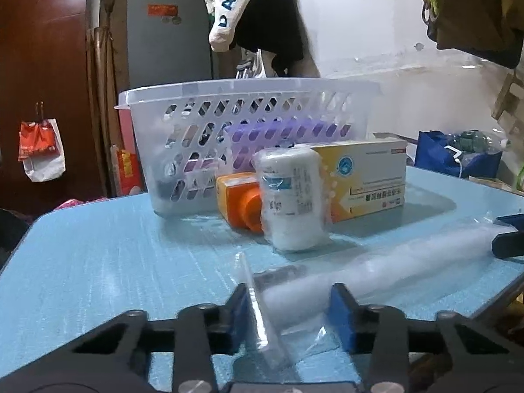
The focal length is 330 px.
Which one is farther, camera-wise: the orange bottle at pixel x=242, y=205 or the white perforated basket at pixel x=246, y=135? the white perforated basket
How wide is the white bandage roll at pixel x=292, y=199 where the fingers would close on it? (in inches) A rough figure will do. approx. 2 in
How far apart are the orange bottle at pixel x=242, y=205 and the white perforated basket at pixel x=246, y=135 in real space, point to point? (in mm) approx. 83 mm
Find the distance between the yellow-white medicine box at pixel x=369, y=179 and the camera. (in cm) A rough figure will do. approx. 30 cm
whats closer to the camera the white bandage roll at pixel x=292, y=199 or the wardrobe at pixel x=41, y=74 the white bandage roll
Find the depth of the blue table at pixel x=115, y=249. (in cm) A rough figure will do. approx. 25 cm
